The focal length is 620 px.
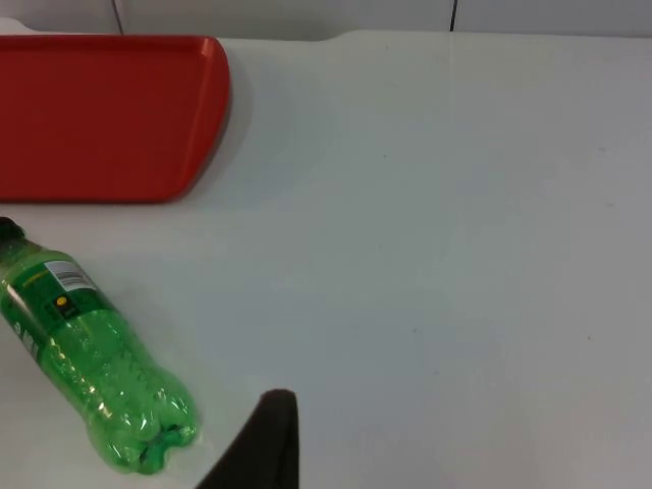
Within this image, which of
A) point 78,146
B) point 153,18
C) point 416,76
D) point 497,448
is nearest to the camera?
point 497,448

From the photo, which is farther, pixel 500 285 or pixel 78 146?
pixel 78 146

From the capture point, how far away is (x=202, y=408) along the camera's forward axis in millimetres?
422

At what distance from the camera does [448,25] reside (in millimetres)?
714

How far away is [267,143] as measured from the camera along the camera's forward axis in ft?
1.96

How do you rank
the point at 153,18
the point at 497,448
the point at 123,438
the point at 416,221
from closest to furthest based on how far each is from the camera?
the point at 123,438 < the point at 497,448 < the point at 416,221 < the point at 153,18

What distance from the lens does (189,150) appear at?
588 millimetres

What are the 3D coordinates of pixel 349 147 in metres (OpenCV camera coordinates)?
(0.024, -0.110, 0.593)

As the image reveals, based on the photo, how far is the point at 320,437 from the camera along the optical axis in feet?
1.34

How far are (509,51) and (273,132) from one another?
287mm

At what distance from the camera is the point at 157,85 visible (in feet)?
2.15

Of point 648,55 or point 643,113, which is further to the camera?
point 648,55

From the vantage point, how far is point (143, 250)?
514 mm

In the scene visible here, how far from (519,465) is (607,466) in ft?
0.18

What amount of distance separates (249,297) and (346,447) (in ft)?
0.46

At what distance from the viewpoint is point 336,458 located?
0.40m

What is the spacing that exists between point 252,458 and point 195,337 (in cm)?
38.2

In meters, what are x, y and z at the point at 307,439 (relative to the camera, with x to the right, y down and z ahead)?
(-0.012, 0.116, 0.406)

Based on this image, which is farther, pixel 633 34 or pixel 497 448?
pixel 633 34

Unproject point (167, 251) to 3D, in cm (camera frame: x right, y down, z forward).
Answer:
(-13.0, -0.9, 51.3)

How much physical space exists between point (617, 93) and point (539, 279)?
27.3 centimetres

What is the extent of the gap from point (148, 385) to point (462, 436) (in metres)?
0.20

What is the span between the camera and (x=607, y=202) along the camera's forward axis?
539mm
